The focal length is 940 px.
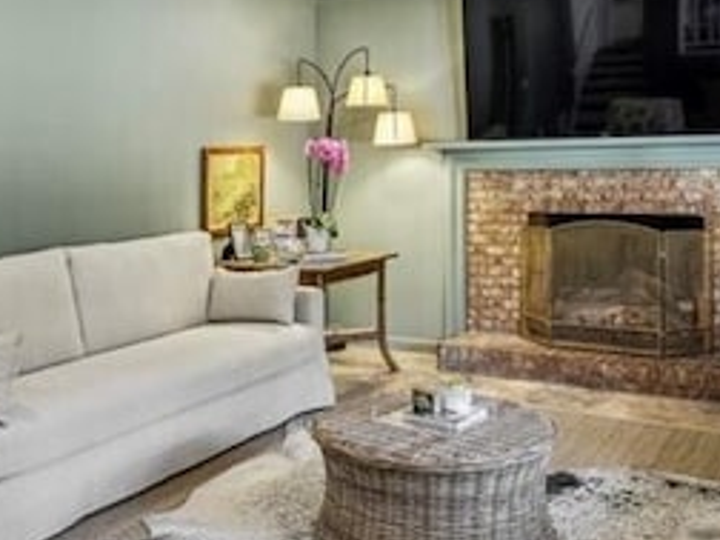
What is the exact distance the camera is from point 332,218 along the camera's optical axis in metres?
6.82

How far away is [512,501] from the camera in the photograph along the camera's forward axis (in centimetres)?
319

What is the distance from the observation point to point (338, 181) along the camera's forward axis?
268 inches

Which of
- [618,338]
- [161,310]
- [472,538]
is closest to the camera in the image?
[472,538]

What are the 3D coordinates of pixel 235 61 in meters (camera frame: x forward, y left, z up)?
(5.90, 0.81, 1.35)

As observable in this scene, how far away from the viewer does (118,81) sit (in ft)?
16.2

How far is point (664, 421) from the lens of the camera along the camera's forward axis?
5.04 metres

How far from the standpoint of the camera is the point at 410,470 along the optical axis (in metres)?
3.03

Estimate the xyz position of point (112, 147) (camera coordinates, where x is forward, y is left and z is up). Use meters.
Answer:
(4.96, 1.35, 0.67)

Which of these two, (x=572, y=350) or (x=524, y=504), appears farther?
(x=572, y=350)

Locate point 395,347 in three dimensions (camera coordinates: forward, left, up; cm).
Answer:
(669, -22, -51)

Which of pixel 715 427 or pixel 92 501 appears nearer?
pixel 92 501

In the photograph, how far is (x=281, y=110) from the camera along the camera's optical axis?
600cm

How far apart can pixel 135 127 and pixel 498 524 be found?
119 inches

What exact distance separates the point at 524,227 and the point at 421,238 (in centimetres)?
72

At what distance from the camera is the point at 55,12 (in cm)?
448

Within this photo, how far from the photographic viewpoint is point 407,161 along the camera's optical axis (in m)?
6.55

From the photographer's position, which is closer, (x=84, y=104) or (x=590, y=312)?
(x=84, y=104)

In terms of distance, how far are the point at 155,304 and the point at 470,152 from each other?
2.56 meters

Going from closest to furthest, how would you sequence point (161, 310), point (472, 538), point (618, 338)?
1. point (472, 538)
2. point (161, 310)
3. point (618, 338)

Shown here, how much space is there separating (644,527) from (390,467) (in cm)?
111

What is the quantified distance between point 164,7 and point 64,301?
2019 millimetres

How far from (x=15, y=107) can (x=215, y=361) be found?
1.57m
